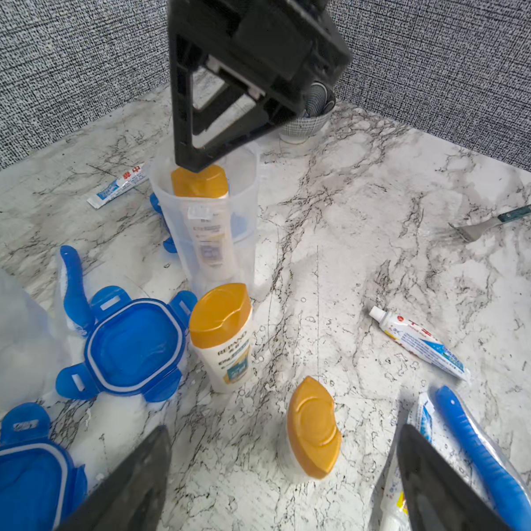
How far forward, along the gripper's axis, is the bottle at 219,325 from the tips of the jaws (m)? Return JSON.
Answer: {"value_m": 0.071}
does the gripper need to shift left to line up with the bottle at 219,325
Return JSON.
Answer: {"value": true}
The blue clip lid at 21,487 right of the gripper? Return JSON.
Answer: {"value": false}
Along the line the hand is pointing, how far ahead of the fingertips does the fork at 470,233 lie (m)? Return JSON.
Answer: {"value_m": 0.295}
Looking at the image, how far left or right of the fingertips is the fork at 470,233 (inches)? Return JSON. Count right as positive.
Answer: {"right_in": 9.7}
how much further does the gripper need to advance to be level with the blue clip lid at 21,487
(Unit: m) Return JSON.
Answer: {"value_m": 0.059}
